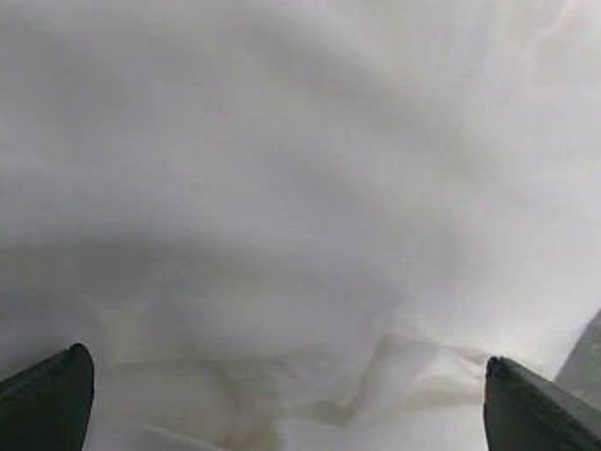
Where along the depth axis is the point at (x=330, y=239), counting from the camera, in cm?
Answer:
Around 18.0 cm.
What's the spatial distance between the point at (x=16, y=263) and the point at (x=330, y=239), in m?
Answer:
Around 0.077 m.
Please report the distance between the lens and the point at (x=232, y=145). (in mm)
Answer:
Around 163 mm.
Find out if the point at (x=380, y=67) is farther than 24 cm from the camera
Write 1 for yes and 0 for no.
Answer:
0
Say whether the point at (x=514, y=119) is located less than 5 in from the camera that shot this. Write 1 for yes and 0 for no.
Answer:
0
